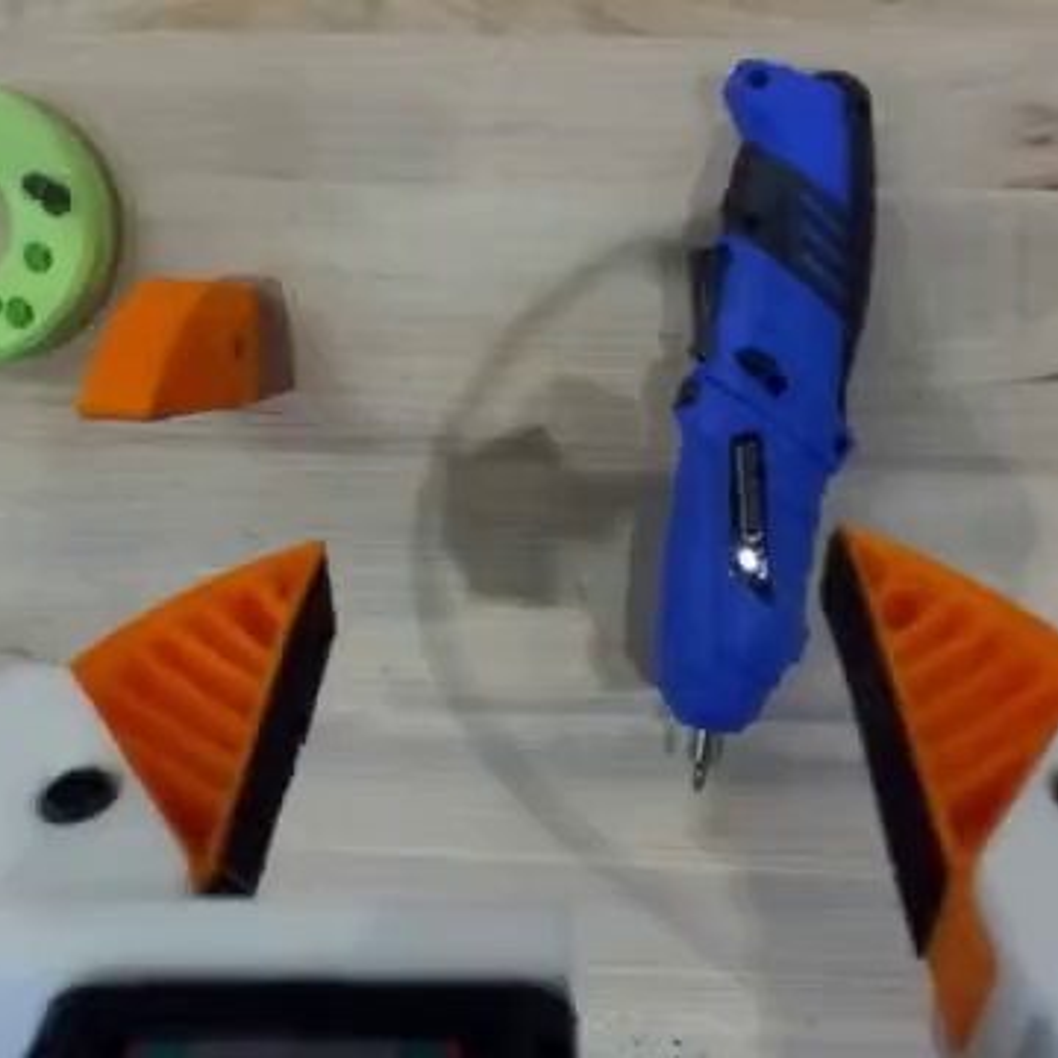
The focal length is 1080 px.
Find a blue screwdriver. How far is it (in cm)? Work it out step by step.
Pixel: (780, 277)
Edge pixels: (725, 736), (804, 70)
Size in pixels = sqrt((804 - 725)^2 + (736 - 70)^2) = 671 px
Physical size: about 20.1 cm
Distance = focal length * physical size / size in pixels = 1080 * 20.1 / 671 = 32.4 cm
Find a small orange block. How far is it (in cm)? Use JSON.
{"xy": [177, 348], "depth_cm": 29.5}
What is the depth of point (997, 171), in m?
0.34
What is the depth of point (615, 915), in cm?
39.0
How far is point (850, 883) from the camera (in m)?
0.38
